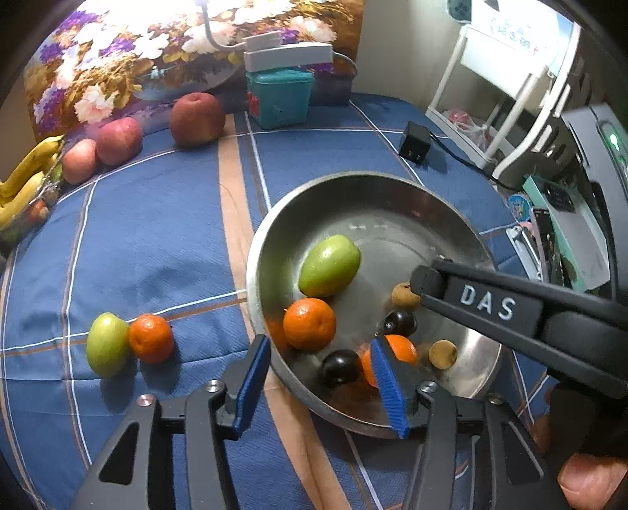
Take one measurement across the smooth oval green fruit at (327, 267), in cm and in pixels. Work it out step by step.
Physical span ≈ 3.8 cm
Edges: (308, 253), (350, 283)
Span in pixels = √((350 − 308)² + (283 − 253)²) = 52 px
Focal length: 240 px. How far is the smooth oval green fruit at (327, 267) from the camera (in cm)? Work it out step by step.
Distance = focal length × physical span ÷ span in pixels = 240 × 3.8 ÷ 52 = 17.5 cm
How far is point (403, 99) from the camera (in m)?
0.445
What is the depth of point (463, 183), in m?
0.309
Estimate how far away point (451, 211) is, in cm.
22.1
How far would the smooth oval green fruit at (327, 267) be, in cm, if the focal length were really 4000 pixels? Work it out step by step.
Distance = focal length × physical span ÷ span in pixels = 4000 × 3.8 ÷ 52 = 292.3 cm
